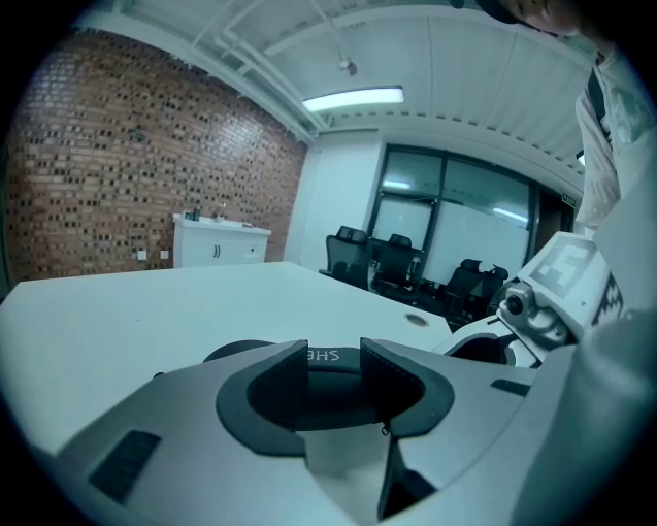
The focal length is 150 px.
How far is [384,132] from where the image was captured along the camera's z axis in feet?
6.166

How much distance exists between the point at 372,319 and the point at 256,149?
2.457m

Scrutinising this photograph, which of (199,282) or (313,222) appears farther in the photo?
(313,222)

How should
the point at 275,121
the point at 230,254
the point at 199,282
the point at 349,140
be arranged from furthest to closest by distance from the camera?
the point at 349,140 > the point at 275,121 > the point at 230,254 > the point at 199,282

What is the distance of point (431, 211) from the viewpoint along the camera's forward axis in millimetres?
1990

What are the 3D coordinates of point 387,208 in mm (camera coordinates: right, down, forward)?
(929, -864, 2314)

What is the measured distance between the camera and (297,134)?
219.5cm

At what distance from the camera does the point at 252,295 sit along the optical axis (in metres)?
0.303

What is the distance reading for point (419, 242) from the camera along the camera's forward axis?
83.54 inches

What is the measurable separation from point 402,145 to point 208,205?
2954 millimetres

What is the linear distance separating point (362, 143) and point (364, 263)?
1.949 m

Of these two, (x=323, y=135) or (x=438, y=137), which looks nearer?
(x=438, y=137)

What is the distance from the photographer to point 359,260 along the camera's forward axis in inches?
62.63

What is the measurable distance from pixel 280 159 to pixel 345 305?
2617 mm

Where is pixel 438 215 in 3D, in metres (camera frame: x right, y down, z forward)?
(1.618, -0.711, 1.951)

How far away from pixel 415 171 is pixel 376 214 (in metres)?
0.930

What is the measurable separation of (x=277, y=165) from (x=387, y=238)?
2.070m

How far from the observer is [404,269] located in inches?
82.46

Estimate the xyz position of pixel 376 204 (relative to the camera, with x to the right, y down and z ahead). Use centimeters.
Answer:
(77.2, -93.8, 235.1)

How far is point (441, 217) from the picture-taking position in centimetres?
193.4

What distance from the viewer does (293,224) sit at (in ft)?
8.978

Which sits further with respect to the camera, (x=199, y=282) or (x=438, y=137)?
(x=438, y=137)

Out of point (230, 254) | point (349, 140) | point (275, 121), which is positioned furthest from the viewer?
point (349, 140)
